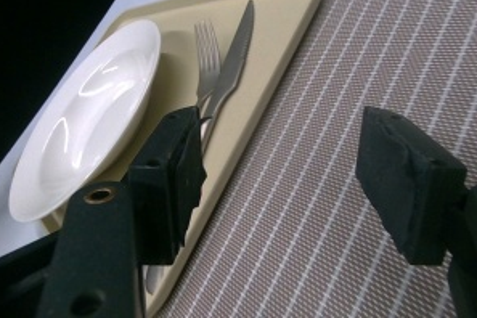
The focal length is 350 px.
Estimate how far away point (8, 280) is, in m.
0.063
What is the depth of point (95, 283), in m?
0.050
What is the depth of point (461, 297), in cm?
6.7
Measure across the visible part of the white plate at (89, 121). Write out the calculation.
Physical span ≈ 20.3 cm
Edges: (22, 221), (154, 23)
Span in the image = √((154 − 22)² + (221 − 23)²) = 238 px
